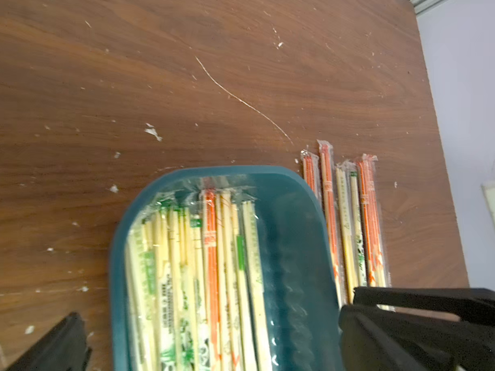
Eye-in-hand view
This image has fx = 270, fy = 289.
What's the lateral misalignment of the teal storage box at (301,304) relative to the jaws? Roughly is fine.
Maybe 73 mm right.
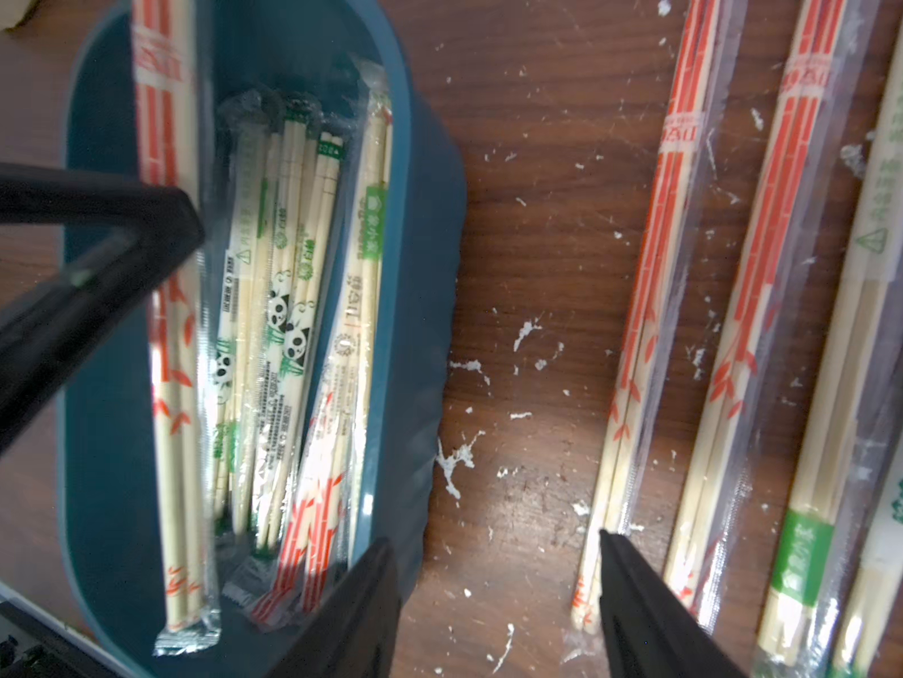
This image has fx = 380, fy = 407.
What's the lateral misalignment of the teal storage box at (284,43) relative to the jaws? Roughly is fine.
Maybe 80 mm left.
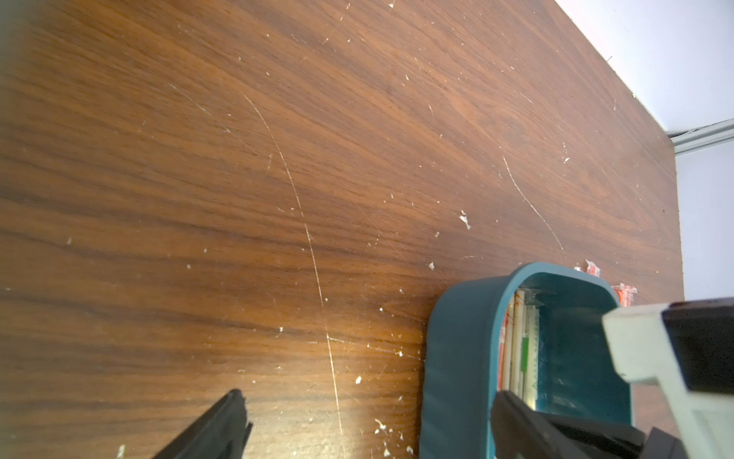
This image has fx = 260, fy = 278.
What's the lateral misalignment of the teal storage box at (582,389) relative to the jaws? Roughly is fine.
Maybe 175 mm right.
